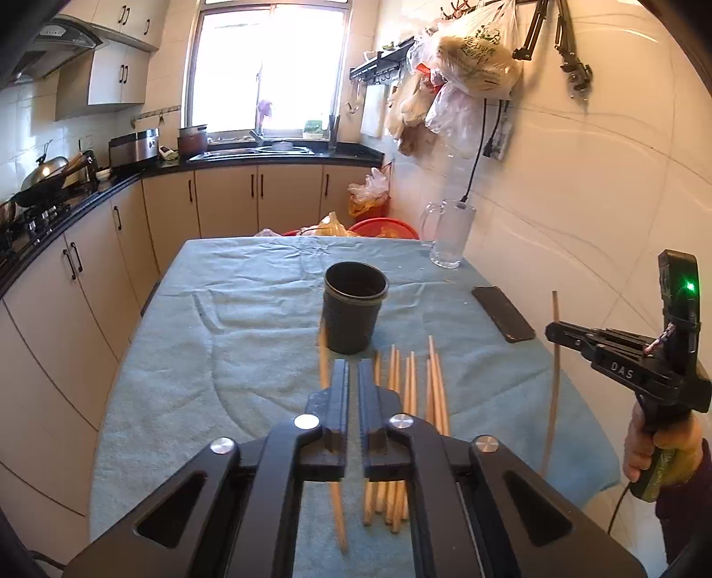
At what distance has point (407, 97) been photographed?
0.91m

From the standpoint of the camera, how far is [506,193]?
623 mm

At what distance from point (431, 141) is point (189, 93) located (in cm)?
175.9

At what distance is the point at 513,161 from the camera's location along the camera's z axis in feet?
1.89

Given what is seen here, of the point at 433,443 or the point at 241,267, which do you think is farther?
the point at 241,267

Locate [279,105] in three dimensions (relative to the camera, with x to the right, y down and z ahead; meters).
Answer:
(-0.542, -1.380, 1.576)

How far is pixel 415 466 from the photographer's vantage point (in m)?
0.06

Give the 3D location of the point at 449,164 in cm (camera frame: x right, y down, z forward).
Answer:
(34.0, -47.0, 85.2)

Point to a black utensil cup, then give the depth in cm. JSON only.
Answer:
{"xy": [353, 306], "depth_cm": 31.5}

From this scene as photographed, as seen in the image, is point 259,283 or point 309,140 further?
point 309,140

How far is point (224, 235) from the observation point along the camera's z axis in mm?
1469

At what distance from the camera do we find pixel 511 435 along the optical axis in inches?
10.77

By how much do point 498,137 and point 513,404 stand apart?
0.69 metres

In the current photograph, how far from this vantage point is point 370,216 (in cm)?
139.1

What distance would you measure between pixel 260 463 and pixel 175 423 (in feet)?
0.86

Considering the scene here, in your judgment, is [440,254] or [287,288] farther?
[440,254]

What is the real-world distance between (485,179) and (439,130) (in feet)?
0.66

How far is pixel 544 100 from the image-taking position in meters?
0.41
